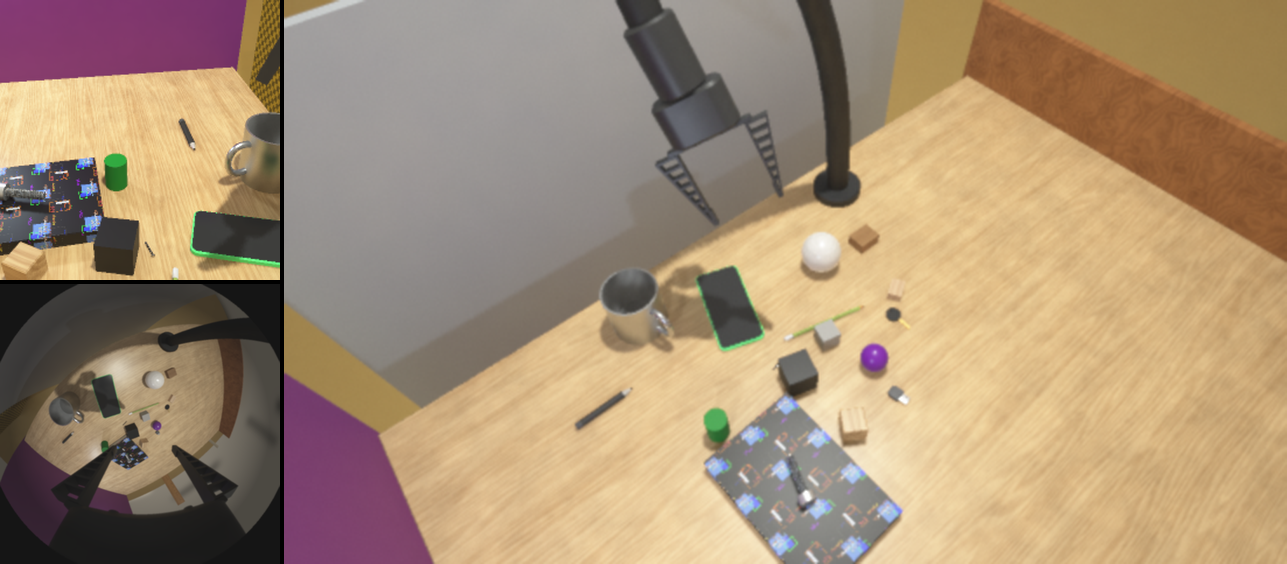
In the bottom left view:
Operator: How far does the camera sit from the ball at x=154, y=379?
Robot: ~27.5 centimetres.
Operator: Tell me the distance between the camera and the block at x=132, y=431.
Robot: ~36.9 centimetres.
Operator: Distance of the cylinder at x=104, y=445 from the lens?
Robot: ~37.1 centimetres.
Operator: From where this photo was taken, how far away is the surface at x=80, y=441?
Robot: ~35.9 centimetres.
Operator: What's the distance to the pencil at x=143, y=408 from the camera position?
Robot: ~38.0 centimetres.
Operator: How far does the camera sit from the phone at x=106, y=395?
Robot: ~30.3 centimetres.
